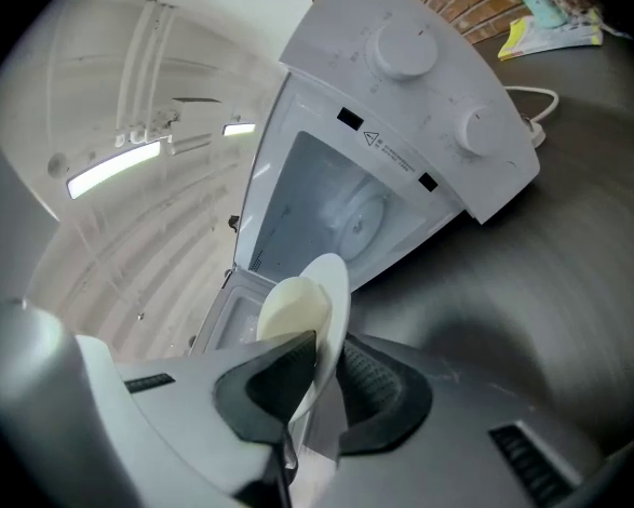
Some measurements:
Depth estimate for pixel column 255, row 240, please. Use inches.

10.4 inches

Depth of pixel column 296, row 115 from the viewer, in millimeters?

127 millimeters

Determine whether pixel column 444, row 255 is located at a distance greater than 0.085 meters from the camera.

yes

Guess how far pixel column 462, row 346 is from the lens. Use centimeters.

11.4 centimeters

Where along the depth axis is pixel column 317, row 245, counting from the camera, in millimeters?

484 millimeters

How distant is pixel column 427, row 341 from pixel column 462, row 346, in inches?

1.7 inches

